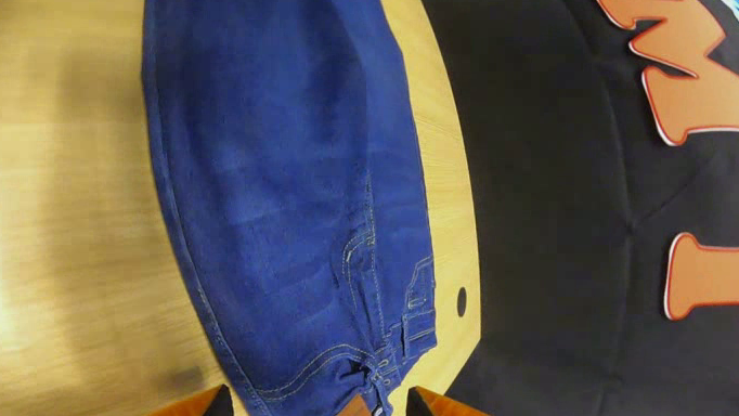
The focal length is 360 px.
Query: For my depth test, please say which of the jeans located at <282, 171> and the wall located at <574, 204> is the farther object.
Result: wall
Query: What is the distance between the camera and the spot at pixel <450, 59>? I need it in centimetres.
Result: 61.8
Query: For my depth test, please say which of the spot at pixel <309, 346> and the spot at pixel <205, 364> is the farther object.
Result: spot at pixel <309, 346>
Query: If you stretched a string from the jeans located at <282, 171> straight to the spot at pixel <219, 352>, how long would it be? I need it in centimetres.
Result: 11.7
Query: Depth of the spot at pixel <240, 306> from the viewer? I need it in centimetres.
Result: 15.6
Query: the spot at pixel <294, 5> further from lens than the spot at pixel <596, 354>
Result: No
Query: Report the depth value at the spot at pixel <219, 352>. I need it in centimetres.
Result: 14.9
